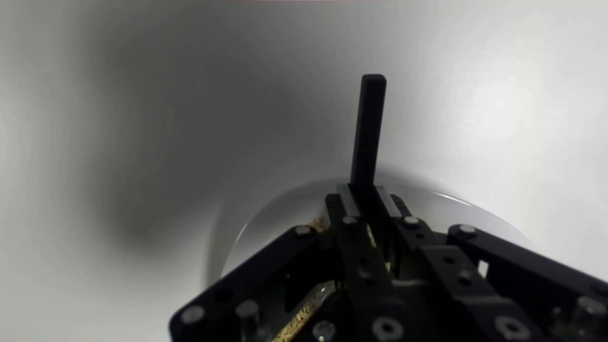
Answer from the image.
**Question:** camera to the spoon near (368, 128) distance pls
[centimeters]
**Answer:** 15.6

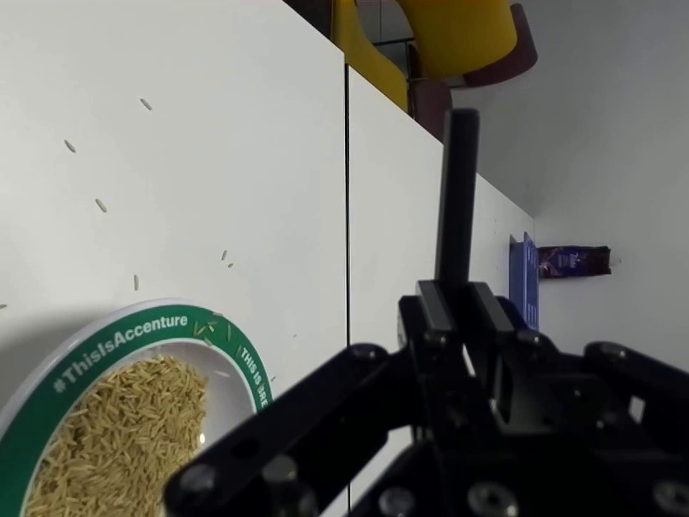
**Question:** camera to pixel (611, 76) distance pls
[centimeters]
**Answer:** 166.1

